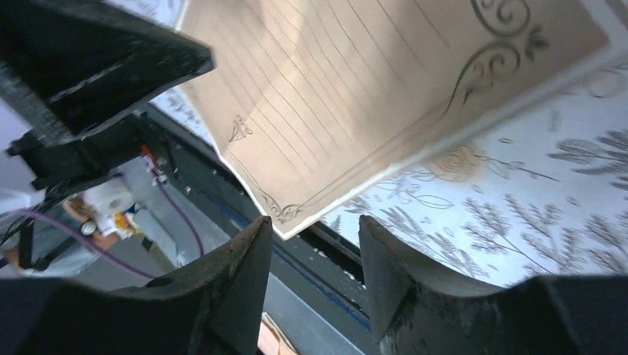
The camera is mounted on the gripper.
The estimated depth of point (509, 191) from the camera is 0.15 meters.
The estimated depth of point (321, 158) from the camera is 0.23 meters.
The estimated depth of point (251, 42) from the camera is 0.21 meters.
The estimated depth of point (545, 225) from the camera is 0.14 meters.
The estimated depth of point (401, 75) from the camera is 0.15 meters.
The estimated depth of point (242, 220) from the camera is 0.39 meters.
